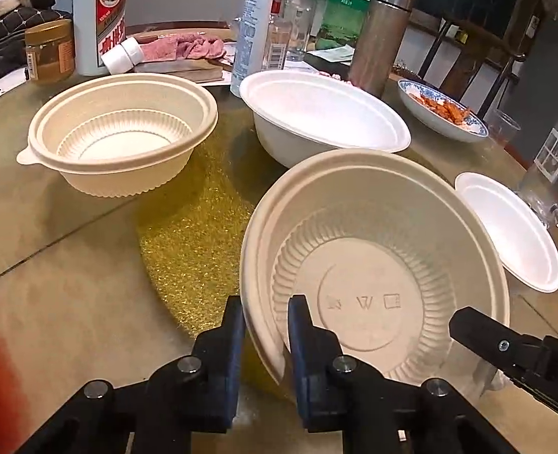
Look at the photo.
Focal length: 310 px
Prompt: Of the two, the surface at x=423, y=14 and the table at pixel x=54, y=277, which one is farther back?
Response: It would be the surface at x=423, y=14.

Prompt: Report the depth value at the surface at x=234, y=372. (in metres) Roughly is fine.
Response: It's 0.08 m away.

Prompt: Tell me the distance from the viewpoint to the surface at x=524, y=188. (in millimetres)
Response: I'd say 324 mm.

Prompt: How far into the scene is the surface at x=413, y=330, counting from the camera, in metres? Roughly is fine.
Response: About 0.16 m.

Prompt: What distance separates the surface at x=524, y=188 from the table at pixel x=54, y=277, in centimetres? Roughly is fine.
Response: The distance is about 52 cm.

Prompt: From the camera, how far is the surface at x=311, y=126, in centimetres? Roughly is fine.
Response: 30 cm, roughly.

